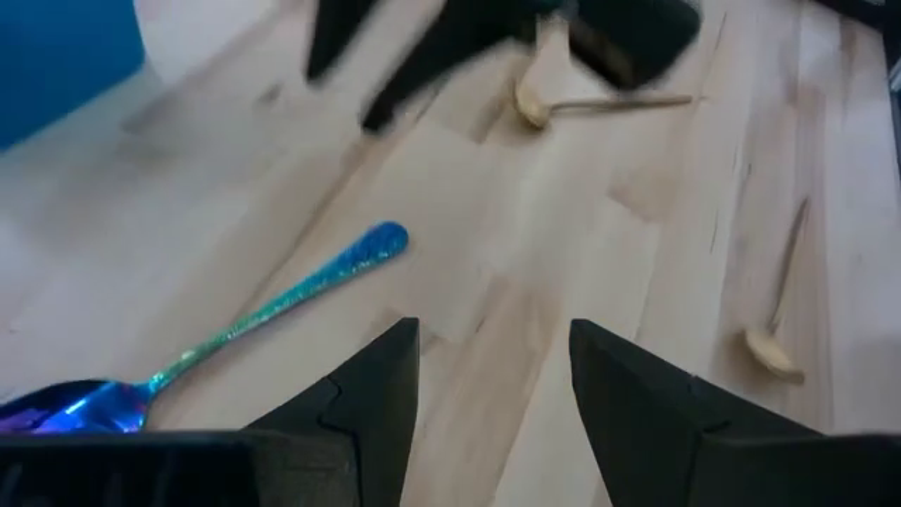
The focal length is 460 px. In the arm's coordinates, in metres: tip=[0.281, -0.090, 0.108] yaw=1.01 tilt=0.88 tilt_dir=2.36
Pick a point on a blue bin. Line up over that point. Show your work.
Blue bin: at (71, 40)
Spot straight below the gripper: (409, 420)
Error right in the image ≈ -0.184 m
Error up in the image ≈ 0.165 m
Image right, in the arm's axes = (cos(yaw), sin(yaw)) = (cos(1.01), sin(1.01)) = (0.532, 0.847)
Image up, in the arm's axes = (-sin(yaw), cos(yaw)) = (-0.847, 0.532)
Move = error right · image right + error up · image up = -0.184 · (0.532, 0.847) + 0.165 · (-0.847, 0.532) = (-0.238, -0.068) m
Goal = tip + move = (0.281, -0.090) + (-0.238, -0.068) = (0.043, -0.158) m
Distance to move = √((-0.238)² + (-0.068)²) = 0.248 m
Lined up to begin with (within 0.02 m)? 0.248 ≥ 0.02, so no
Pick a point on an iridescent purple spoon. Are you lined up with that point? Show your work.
Iridescent purple spoon: at (79, 406)
Spot straight below the gripper: (409, 420)
Error right in the image ≈ -0.131 m
Error up in the image ≈ -0.002 m
Image right, in the arm's axes = (cos(yaw), sin(yaw)) = (cos(1.01), sin(1.01)) = (0.532, 0.847)
Image up, in the arm's axes = (-sin(yaw), cos(yaw)) = (-0.847, 0.532)
Move = error right · image right + error up · image up = -0.131 · (0.532, 0.847) + (-0.002) · (-0.847, 0.532) = (-0.068, -0.112) m
Goal = tip + move = (0.281, -0.090) + (-0.068, -0.112) = (0.213, -0.202) m
Distance to move = √((-0.068)² + (-0.112)²) = 0.131 m
Lined up (within 0.02 m)? 0.131 ≥ 0.02, so no
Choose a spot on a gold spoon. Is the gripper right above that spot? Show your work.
Gold spoon: at (762, 342)
Spot straight below the gripper: (409, 420)
Error right in the image ≈ 0.200 m
Error up in the image ≈ 0.049 m
Image right, in the arm's axes = (cos(yaw), sin(yaw)) = (cos(1.01), sin(1.01)) = (0.532, 0.847)
Image up, in the arm's axes = (-sin(yaw), cos(yaw)) = (-0.847, 0.532)
Move = error right · image right + error up · image up = 0.200 · (0.532, 0.847) + 0.049 · (-0.847, 0.532) = (0.065, 0.195) m
Goal = tip + move = (0.281, -0.090) + (0.065, 0.195) = (0.346, 0.105) m
Distance to move = √(0.065² + 0.195²) = 0.206 m
Lined up (within 0.02 m)? 0.206 ≥ 0.02, so no
